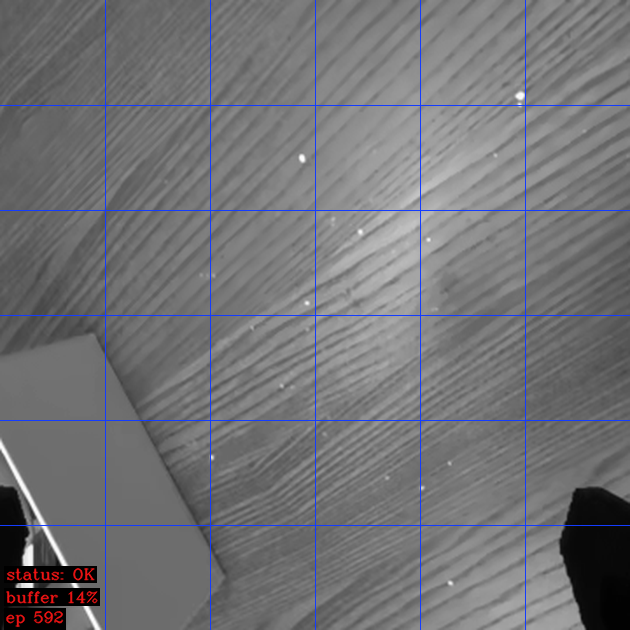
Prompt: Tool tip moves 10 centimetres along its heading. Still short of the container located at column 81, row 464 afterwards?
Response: yes

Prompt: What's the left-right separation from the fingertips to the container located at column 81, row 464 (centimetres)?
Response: left 11.8

